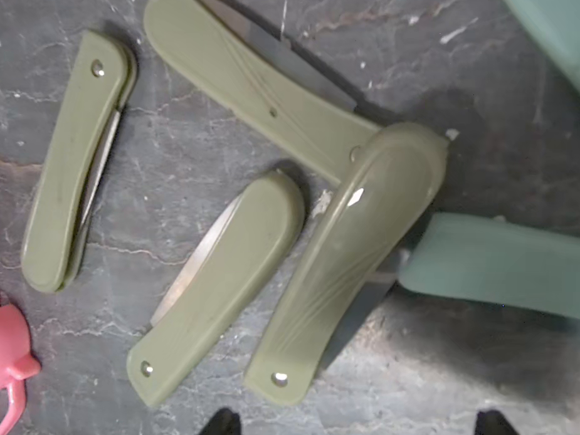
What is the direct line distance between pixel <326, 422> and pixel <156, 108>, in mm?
The estimated distance from pixel <156, 108> to pixel <326, 422> is 120 millimetres.
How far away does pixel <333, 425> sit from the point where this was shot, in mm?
The camera is separated from pixel <333, 425> by 147 millimetres.
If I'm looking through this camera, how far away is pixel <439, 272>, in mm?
Seen from the camera, pixel <439, 272> lies at a depth of 118 millimetres.
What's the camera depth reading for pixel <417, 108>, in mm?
The depth of pixel <417, 108> is 118 millimetres.
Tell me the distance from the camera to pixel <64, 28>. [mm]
Judging by eye, pixel <64, 28> is 177 millimetres from the camera.
